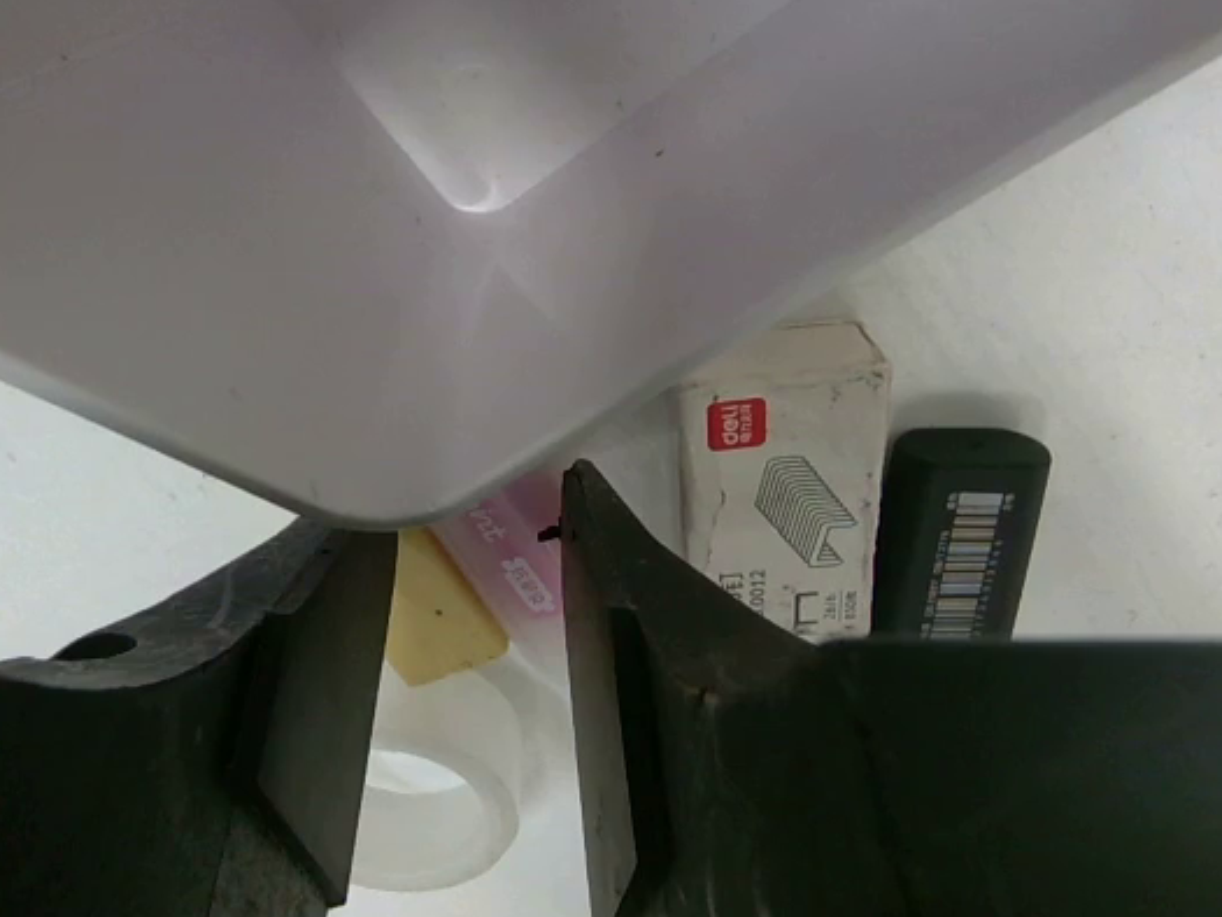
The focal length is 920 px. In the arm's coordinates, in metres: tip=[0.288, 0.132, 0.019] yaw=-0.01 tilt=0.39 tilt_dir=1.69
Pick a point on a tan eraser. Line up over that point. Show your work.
Tan eraser: pixel (441, 620)
Where the gripper would land: (480, 450)
Gap right in the picture: about -0.007 m
Gap up in the picture: about -0.031 m
Picture right, in the arm's axes = (cos(yaw), sin(yaw)) = (cos(-0.01), sin(-0.01)) = (1.000, -0.010)
Picture up, in the arm's axes = (-sin(yaw), cos(yaw)) = (0.010, 1.000)
Move = gap right * picture right + gap up * picture up = -0.007 * (1.000, -0.010) + (-0.031) * (0.010, 1.000) = (-0.007, -0.031) m
New position = tip + move = (0.288, 0.132) + (-0.007, -0.031) = (0.281, 0.101) m
Length of the move = sqrt((-0.007)^2 + (-0.031)^2) = 0.032 m
Lined up already (within 0.02 m)? 0.032 >= 0.02, so no
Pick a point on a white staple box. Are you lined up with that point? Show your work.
White staple box: pixel (785, 473)
Where the gripper would land: (480, 450)
Gap right in the picture: about 0.048 m
Gap up in the picture: about 0.007 m (as if seen from straight overhead; perspective puts the point's pixel below the landing spot)
Picture right, in the arm's axes = (cos(yaw), sin(yaw)) = (cos(-0.01), sin(-0.01)) = (1.000, -0.010)
Picture up, in the arm's axes = (-sin(yaw), cos(yaw)) = (0.010, 1.000)
Move = gap right * picture right + gap up * picture up = 0.048 * (1.000, -0.010) + 0.007 * (0.010, 1.000) = (0.048, 0.007) m
New position = tip + move = (0.288, 0.132) + (0.048, 0.007) = (0.336, 0.139) m
Length of the move = sqrt(0.048^2 + 0.007^2) = 0.049 m
Lined up (within 0.02 m)? 0.049 >= 0.02, so no
